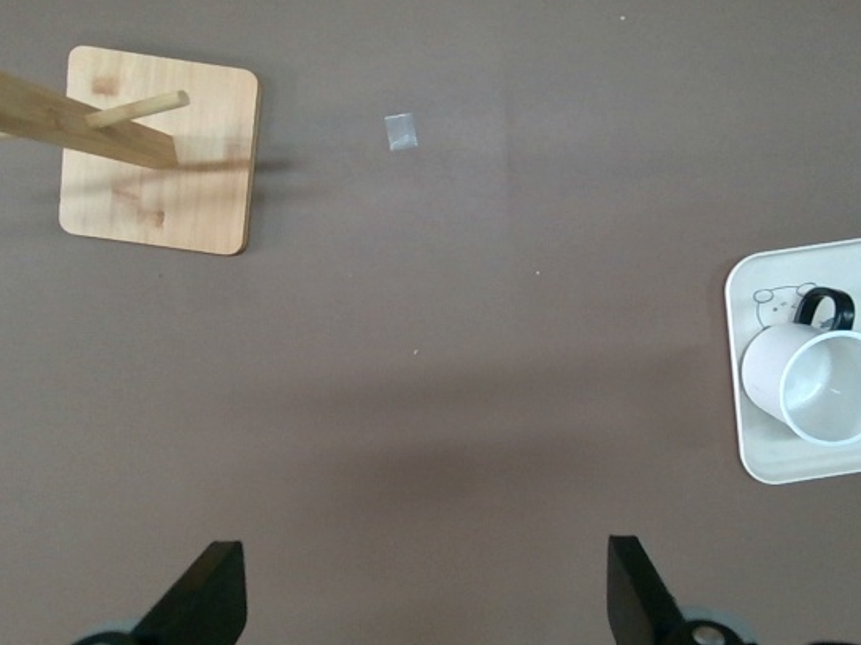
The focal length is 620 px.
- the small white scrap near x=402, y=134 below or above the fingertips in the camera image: above
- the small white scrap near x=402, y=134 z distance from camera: 54.7 centimeters
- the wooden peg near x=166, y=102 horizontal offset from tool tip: left by 18.0 centimeters
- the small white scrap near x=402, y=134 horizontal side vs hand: left
